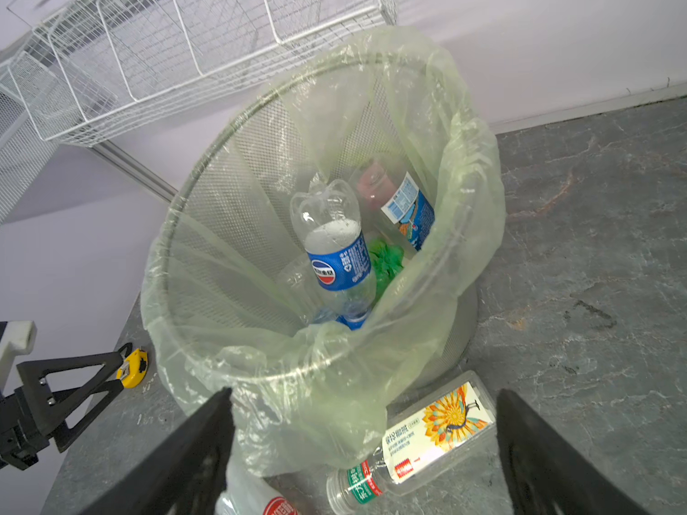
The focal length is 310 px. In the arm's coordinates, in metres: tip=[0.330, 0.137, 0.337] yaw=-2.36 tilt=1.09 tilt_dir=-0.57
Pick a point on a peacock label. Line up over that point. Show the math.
Peacock label: pixel (438, 428)
Where the gripper would land: (466, 434)
Offset right in the image ≈ -0.025 m
Offset up in the image ≈ 0.006 m
Image right, in the arm's axes = (cos(yaw), sin(yaw)) = (cos(-2.36), sin(-2.36)) = (-0.710, -0.704)
Image up, in the arm's axes = (-sin(yaw), cos(yaw)) = (0.704, -0.710)
Move = offset right × image right + offset up × image up = -0.025 × (-0.710, -0.704) + 0.006 × (0.704, -0.710) = (0.022, 0.013) m
Target = tip + move = (0.330, 0.137) + (0.022, 0.013) = (0.352, 0.150) m
Distance to move = √(0.022² + 0.013²) = 0.026 m
Already lined up (within 0.02 m)? 0.026 ≥ 0.02, so no
